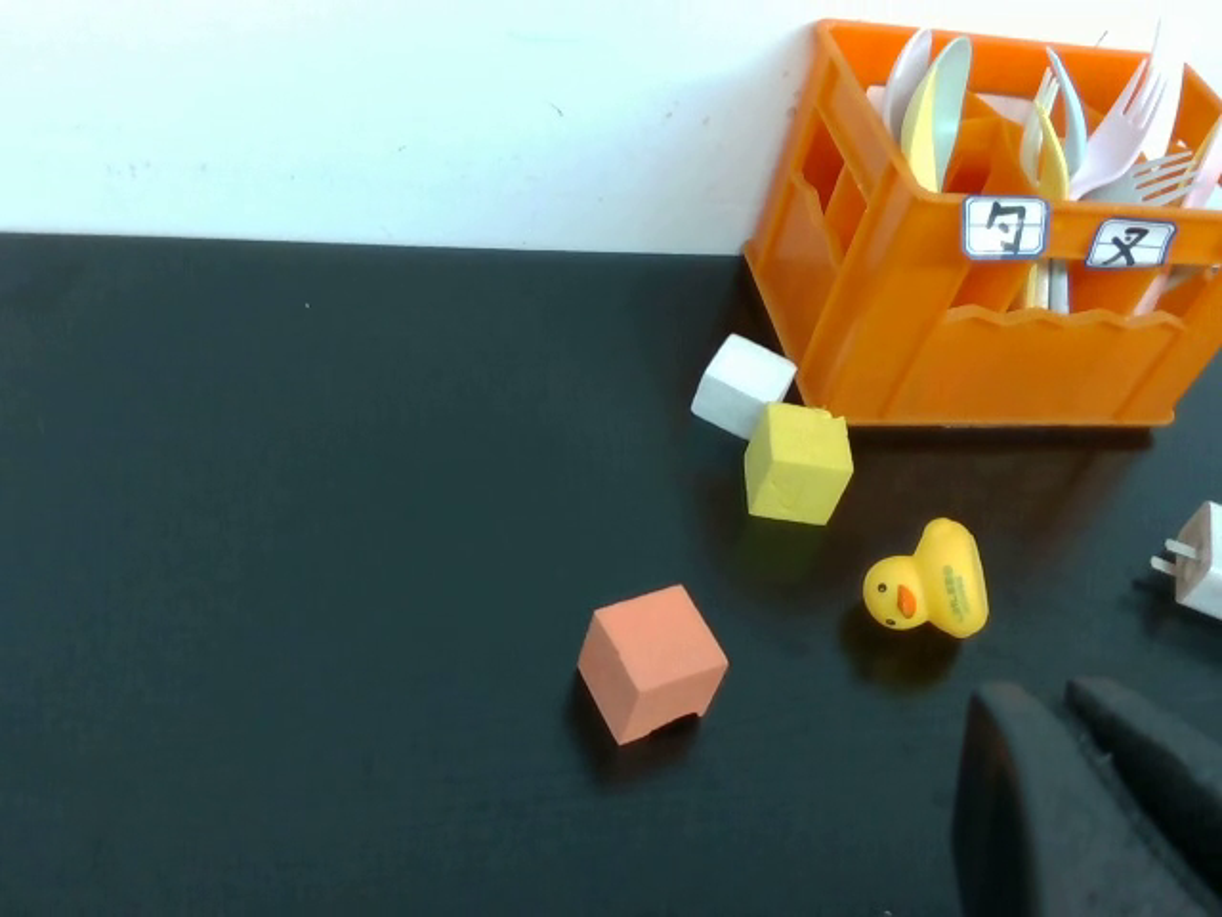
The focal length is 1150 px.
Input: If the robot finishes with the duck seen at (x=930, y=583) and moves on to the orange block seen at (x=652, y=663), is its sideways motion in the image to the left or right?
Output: Left.
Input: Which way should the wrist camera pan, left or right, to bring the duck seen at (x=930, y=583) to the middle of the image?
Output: Right.
